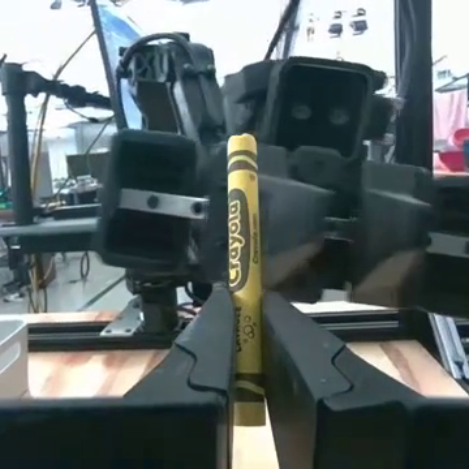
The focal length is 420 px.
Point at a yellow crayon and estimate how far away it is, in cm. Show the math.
Position in the image: (241, 170)
Opposite edges: (239, 136), (250, 425)
Apparent size = sqrt((250 - 239)^2 + (425 - 136)^2) = 289 px
Real size: about 7.6 cm
Depth = focal length * real size / apparent size = 420 * 7.6 / 289 = 11.0 cm
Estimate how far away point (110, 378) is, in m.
0.526
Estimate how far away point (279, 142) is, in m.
0.211
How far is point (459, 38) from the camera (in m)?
3.376
